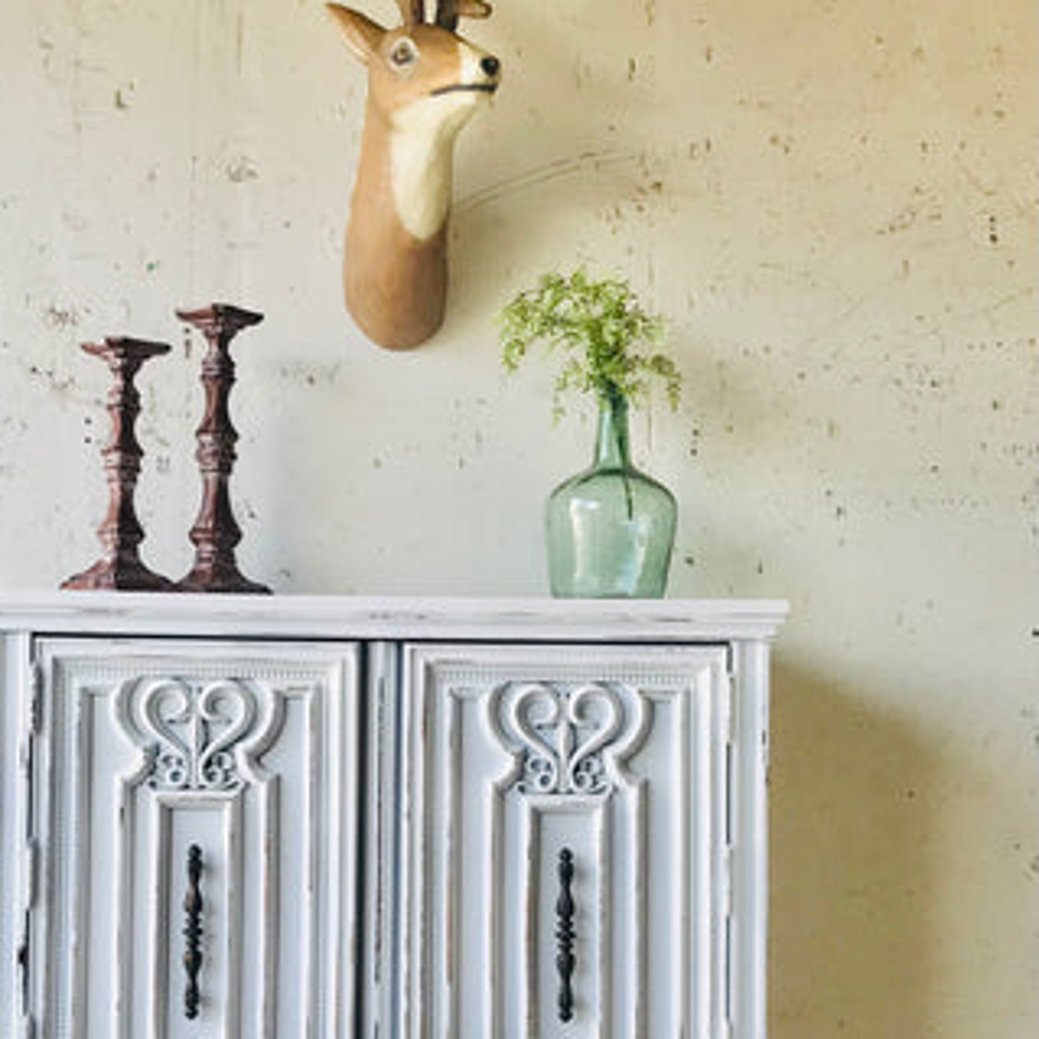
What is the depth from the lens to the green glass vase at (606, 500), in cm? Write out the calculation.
Edges: (612, 387), (612, 599)
Physical size across the view: about 29.7 cm
Size in the image = 599 - 387 = 212 px
Focal length: about 1860 px
Distance from the camera = focal length * physical size / size in the image = 1860 * 29.7 / 212 = 260.6 cm
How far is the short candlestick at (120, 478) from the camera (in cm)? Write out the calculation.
Edges: (118, 336), (117, 592)
Physical size across the view: about 35.0 cm
Size in the image = sqrt((118 - 117)^2 + (592 - 336)^2) = 256 px
Distance from the camera = focal length * physical size / size in the image = 1860 * 35.0 / 256 = 254.3 cm
